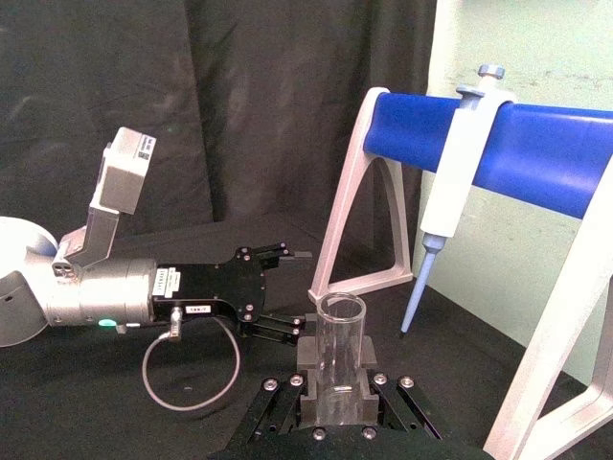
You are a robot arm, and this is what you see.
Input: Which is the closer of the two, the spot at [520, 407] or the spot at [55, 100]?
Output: The nearer one is the spot at [520, 407].
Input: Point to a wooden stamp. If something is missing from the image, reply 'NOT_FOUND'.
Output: NOT_FOUND
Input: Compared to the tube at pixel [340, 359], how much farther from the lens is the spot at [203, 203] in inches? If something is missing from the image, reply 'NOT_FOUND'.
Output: By about 24.2 inches.
